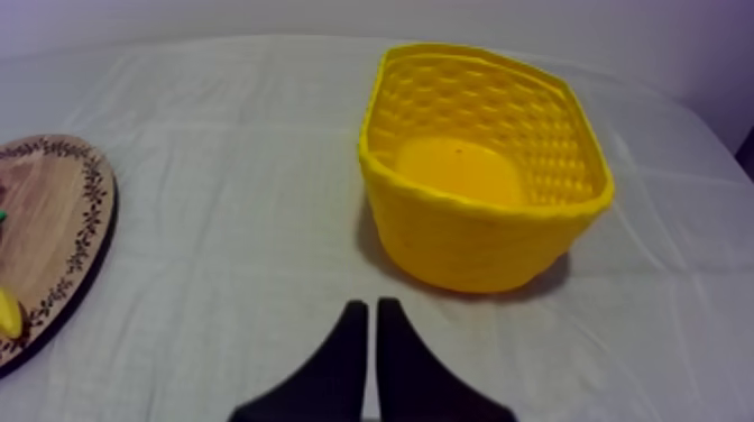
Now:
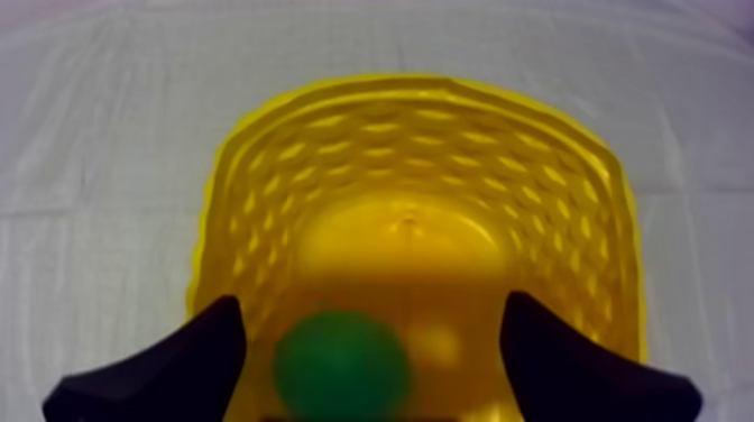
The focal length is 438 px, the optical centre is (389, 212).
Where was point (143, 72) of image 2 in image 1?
[266, 79]
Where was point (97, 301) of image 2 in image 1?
[231, 175]
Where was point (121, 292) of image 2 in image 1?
[253, 172]
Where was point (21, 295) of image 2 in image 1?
[160, 173]
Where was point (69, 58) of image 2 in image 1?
[204, 67]
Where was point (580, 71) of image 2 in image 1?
hidden
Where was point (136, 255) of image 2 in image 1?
[266, 155]
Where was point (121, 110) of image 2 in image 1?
[252, 93]
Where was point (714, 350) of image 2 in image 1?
[665, 249]
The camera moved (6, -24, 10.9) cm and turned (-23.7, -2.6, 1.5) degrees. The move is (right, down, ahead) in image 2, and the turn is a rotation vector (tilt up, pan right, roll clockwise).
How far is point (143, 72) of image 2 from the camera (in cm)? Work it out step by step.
In image 1: (266, 79)
Lens distortion: too large to triangulate
Depth: about 29.7 cm
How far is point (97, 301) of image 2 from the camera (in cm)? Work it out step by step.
In image 1: (231, 175)
Lens distortion: too large to triangulate
Depth: about 23.4 cm
